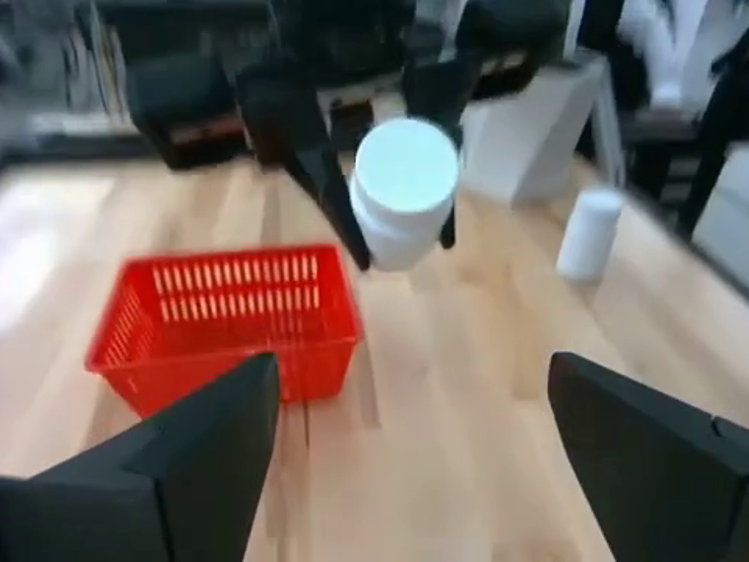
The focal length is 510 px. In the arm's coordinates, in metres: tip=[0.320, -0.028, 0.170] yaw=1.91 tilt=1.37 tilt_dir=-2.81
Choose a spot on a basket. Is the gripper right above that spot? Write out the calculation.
Basket: at (227, 319)
Where the gripper would land: below the image
Error right in the image ≈ -0.117 m
Error up in the image ≈ 0.229 m
Image right, in the arm's axes = (cos(yaw), sin(yaw)) = (cos(1.91), sin(1.91)) = (-0.333, 0.943)
Image up, in the arm's axes = (-sin(yaw), cos(yaw)) = (-0.943, -0.333)
Move = error right × image right + error up × image up = -0.117 × (-0.333, 0.943) + 0.229 × (-0.943, -0.333) = (-0.177, -0.187) m
Target = tip + move = (0.320, -0.028) + (-0.177, -0.187) = (0.143, -0.215) m
Distance to move = √((-0.177)² + (-0.187)²) = 0.257 m
Lined up (within 0.02 m)? 0.257 ≥ 0.02, so no
